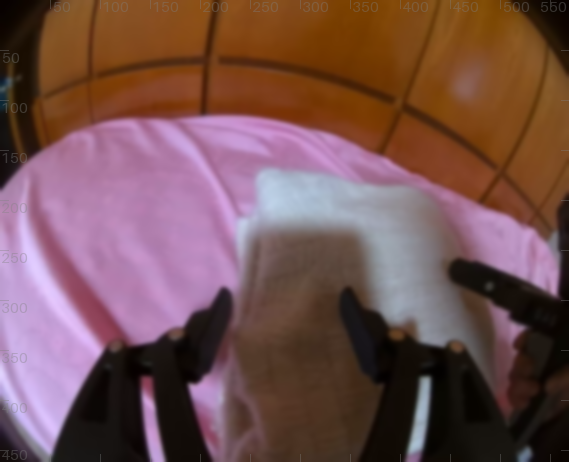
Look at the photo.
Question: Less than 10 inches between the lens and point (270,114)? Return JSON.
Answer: {"value": false}

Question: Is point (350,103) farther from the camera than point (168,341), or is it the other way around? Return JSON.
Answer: {"value": "point (350,103)"}

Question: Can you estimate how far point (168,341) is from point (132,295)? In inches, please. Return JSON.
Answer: {"value_in": 4.6}

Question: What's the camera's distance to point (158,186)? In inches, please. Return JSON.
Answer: {"value_in": 8.9}

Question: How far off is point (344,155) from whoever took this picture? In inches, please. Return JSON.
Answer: {"value_in": 14.2}

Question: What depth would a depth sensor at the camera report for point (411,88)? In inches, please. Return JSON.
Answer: {"value_in": 11.5}

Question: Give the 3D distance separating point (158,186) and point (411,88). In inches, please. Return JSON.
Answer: {"value_in": 18.1}

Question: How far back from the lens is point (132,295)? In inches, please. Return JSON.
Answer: {"value_in": 5.9}

